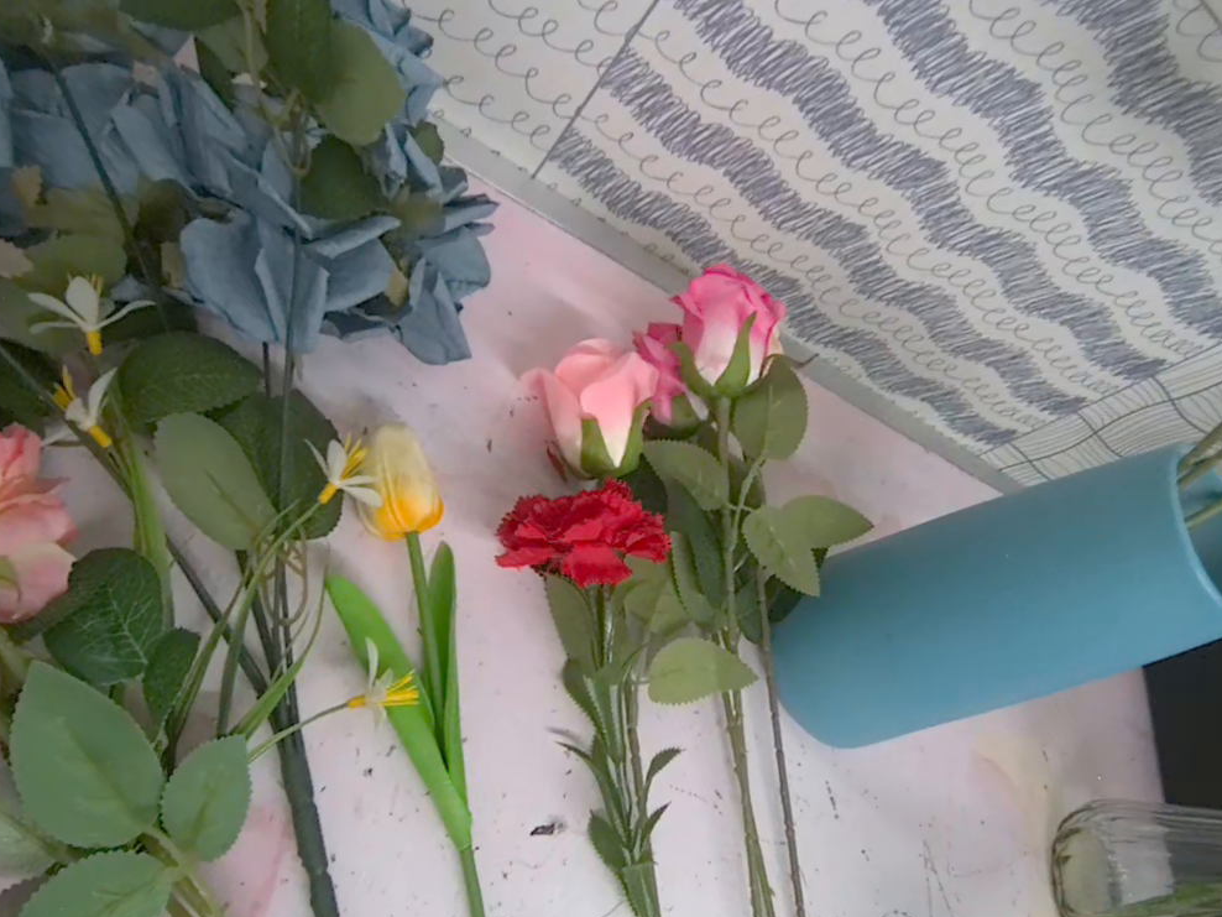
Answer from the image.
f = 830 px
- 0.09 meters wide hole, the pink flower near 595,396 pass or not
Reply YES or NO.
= YES.
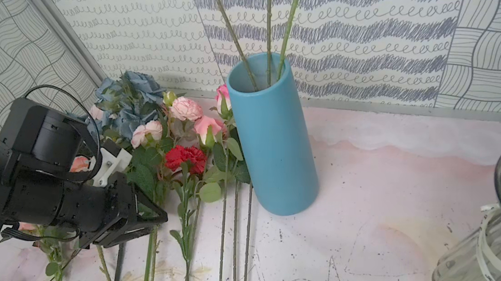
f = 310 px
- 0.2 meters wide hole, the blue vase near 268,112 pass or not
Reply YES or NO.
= YES.
